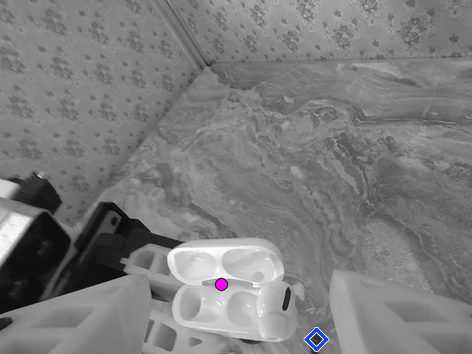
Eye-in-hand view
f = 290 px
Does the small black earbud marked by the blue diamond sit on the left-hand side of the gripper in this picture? no
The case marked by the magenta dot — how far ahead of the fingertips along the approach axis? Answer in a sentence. The forward distance from the fingertips along the gripper's axis to the case marked by the magenta dot is 0.034m.
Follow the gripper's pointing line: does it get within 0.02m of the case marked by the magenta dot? no
